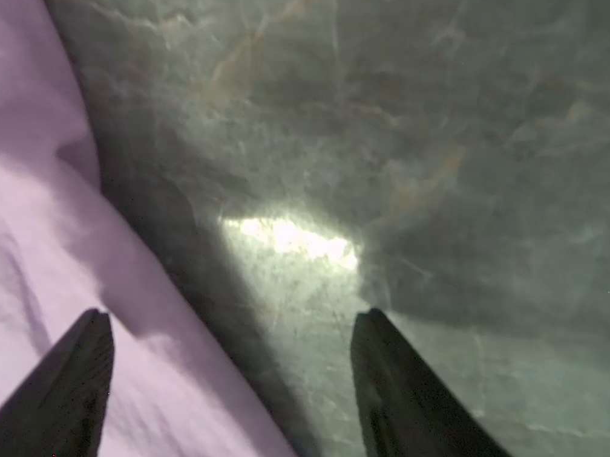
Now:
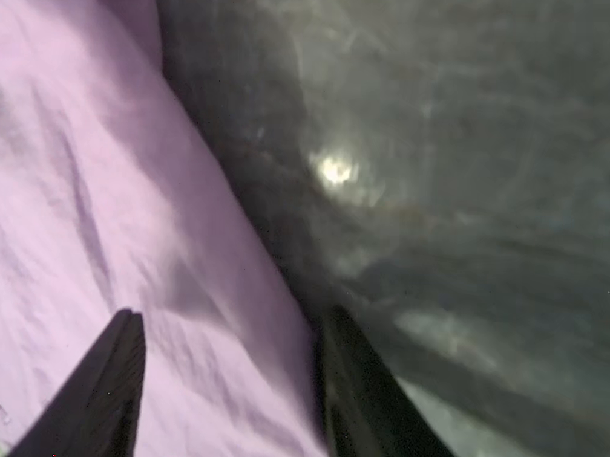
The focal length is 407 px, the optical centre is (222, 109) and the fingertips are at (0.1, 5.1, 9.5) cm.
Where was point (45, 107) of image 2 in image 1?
out of view
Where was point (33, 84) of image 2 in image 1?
out of view
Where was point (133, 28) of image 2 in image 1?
[85, 174]
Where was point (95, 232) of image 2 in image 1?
[46, 337]
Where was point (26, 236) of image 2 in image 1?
out of view
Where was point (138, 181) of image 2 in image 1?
[94, 285]
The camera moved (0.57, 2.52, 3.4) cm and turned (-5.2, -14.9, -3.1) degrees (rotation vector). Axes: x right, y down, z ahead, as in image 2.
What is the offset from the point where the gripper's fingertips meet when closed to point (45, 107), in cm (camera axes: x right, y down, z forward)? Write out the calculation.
In image 1: out of view, so can't triangulate
Estimated depth: about 11.0 cm
Right of the camera = (x - centre x) * depth / focal length = (45 - 222) * 11.0 / 407 = -4.8 cm
Down from the camera = (y - centre y) * depth / focal length = (107 - 109) * 11.0 / 407 = -0.1 cm
From the fingertips = (right, down, depth) - fingertips = (-4.8, -0.1, 11.0) - (0.1, 5.1, 9.5) = (-4.9, -5.2, 1.5) cm
Between the fingers? no
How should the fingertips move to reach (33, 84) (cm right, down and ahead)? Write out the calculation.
In image 1: out of view, so can't triangulate
Estimated depth: about 10.8 cm
Right of the camera = (x - centre x) * depth / focal length = (33 - 222) * 10.8 / 407 = -5.0 cm
Down from the camera = (y - centre y) * depth / focal length = (84 - 109) * 10.8 / 407 = -0.7 cm
From the fingertips = (right, down, depth) - fingertips = (-5.0, -0.7, 10.8) - (0.1, 5.1, 9.5) = (-5.1, -5.8, 1.3) cm
Between the fingers? no
